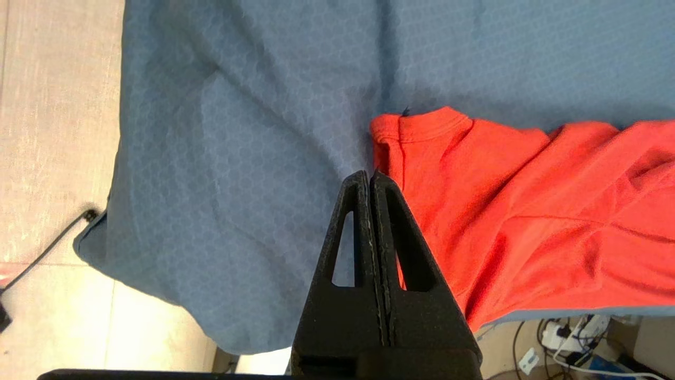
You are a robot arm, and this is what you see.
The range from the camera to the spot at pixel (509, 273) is 11 inches.
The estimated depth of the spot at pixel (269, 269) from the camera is 9 inches.
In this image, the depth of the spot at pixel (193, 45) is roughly 7 inches.
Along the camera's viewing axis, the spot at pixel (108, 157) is 26 inches out.
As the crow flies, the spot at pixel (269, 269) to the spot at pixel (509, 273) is 8 inches.
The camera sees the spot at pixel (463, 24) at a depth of 9 inches.
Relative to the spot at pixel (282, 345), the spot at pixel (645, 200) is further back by 2 inches.
